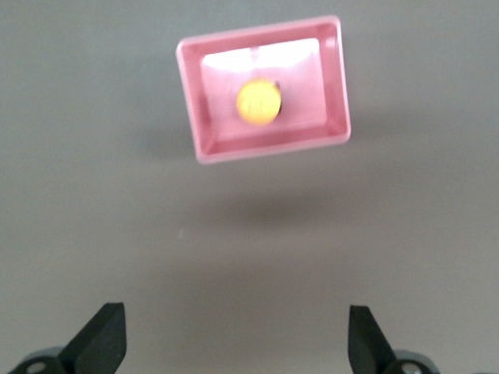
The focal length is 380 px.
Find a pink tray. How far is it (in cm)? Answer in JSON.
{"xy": [297, 55], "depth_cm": 39.2}
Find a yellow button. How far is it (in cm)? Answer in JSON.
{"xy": [257, 102], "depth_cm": 32.6}
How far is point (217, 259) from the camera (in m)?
0.446
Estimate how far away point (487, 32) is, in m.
0.394
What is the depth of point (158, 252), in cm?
44.2
